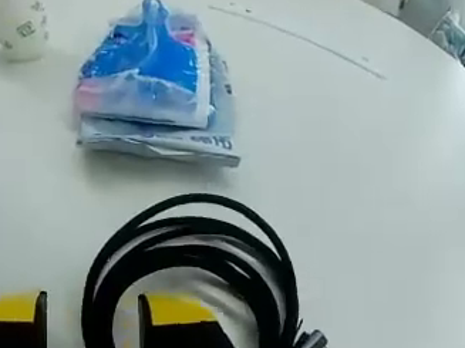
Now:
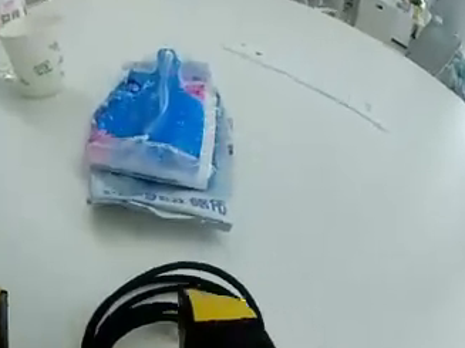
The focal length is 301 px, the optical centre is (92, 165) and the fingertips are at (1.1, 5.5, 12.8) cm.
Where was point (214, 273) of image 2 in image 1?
[223, 204]
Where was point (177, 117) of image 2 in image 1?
[169, 58]
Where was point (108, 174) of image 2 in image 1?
[100, 120]
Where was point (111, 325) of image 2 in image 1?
[115, 279]
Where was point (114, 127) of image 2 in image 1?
[102, 73]
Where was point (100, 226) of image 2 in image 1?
[93, 170]
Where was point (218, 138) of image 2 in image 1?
[213, 79]
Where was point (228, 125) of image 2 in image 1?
[223, 68]
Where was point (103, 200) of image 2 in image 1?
[94, 140]
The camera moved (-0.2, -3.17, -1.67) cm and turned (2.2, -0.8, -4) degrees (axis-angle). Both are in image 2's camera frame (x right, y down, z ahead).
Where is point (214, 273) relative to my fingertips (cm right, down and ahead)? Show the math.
In image 1: (223, 204)
Lens distortion: too large to triangulate
Depth: about 17.0 cm
Right of the camera: about 7.6 cm
Down from the camera: about 6.8 cm
From the fingertips = (right, down, depth) - fingertips = (7.6, 6.8, 17.0) - (1.1, 5.5, 12.8) = (6.5, 1.3, 4.2) cm
Is that point where the fingertips would close? no
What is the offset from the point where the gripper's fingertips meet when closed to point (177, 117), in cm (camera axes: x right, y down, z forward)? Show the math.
In image 1: (169, 58)
Lens distortion: too large to triangulate
Depth: about 24.2 cm
Right of the camera: about 7.1 cm
Down from the camera: about -4.0 cm
From the fingertips = (right, down, depth) - fingertips = (7.1, -4.0, 24.2) - (1.1, 5.5, 12.8) = (6.0, -9.5, 11.4) cm
Is that point where the fingertips would close? no
